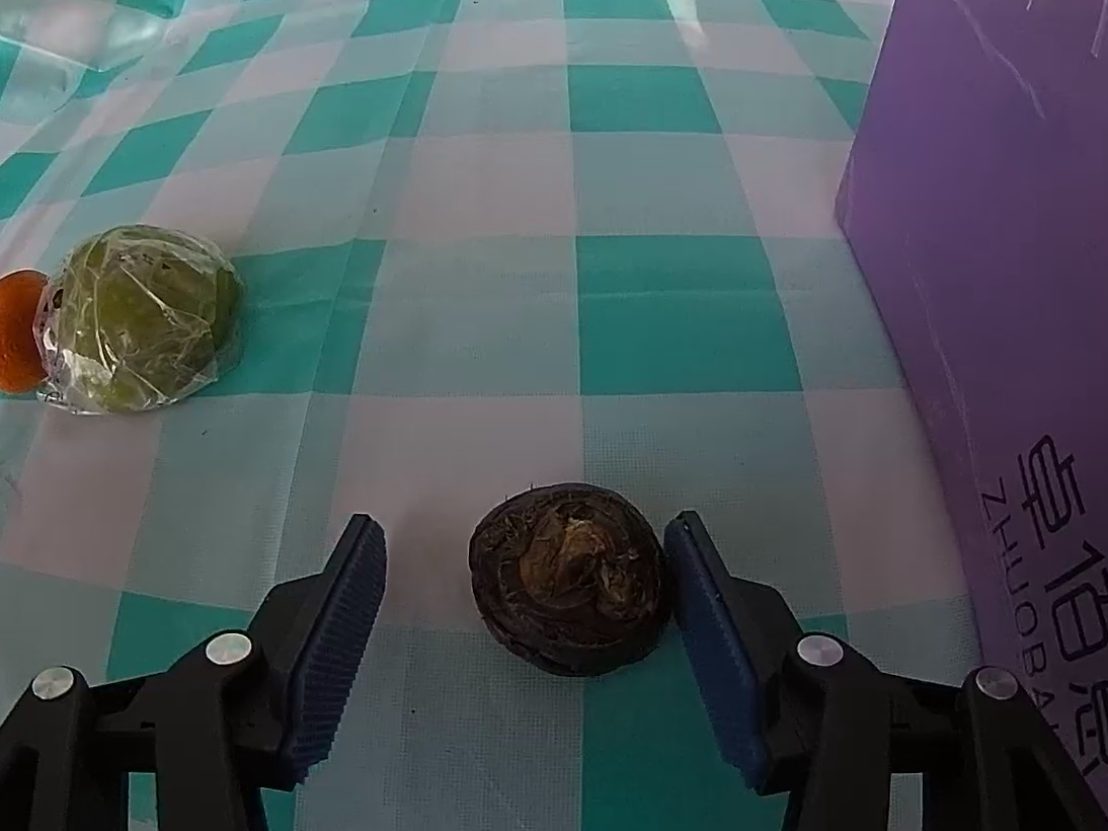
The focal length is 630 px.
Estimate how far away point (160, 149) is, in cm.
24.5
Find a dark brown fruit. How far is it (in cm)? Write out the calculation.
Position in the image: (568, 577)
Edges: (477, 607), (662, 554)
Span in pixels = sqrt((662 - 477)**2 + (607 - 554)**2) = 192 px
Physical span ~ 3.4 cm
Depth = focal length * physical span / span in pixels = 630 * 3.4 / 192 = 11.2 cm
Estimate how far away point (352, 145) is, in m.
0.22
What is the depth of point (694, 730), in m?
0.10
